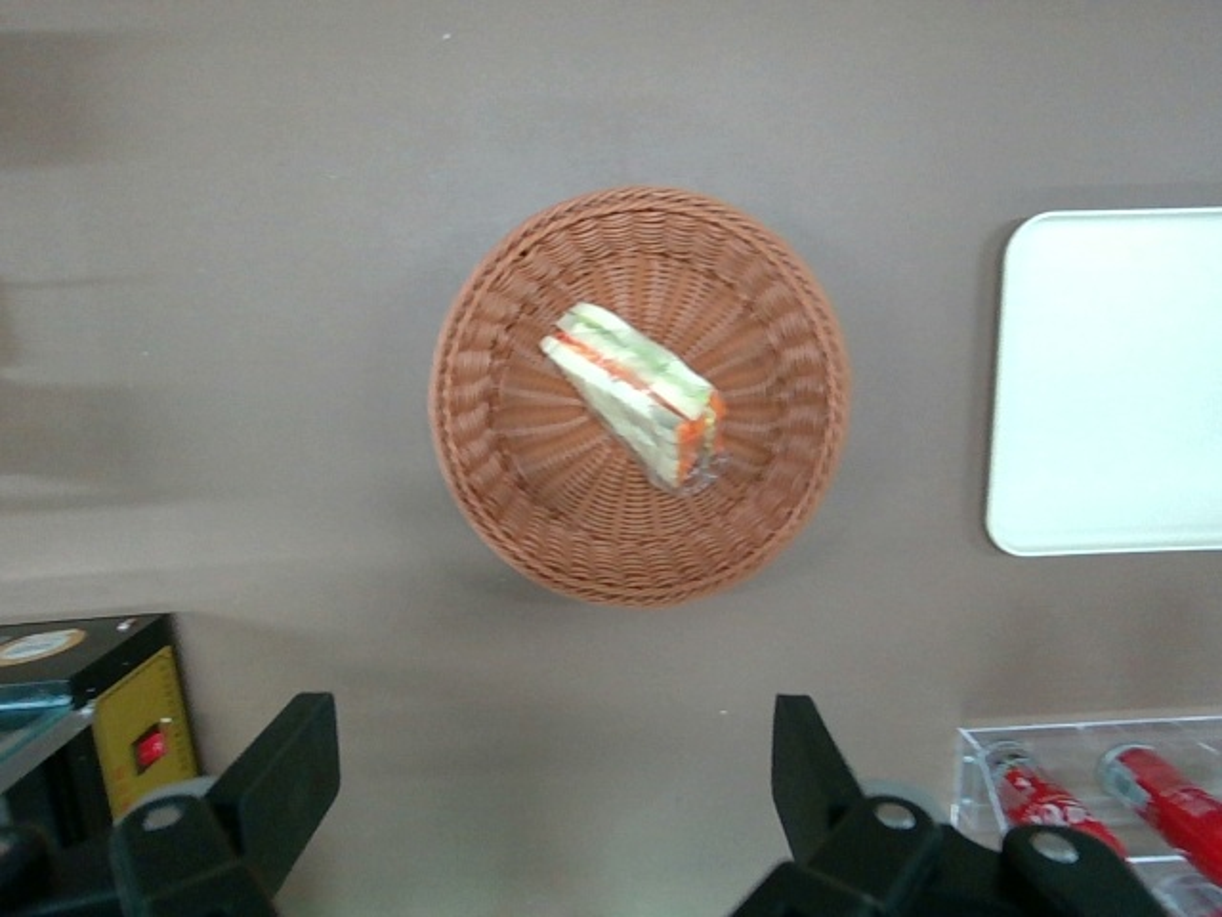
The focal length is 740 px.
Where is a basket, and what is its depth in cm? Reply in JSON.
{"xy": [503, 480], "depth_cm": 55.8}
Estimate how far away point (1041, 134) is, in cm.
54.2
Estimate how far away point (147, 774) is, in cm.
54.3
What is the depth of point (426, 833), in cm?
64.3
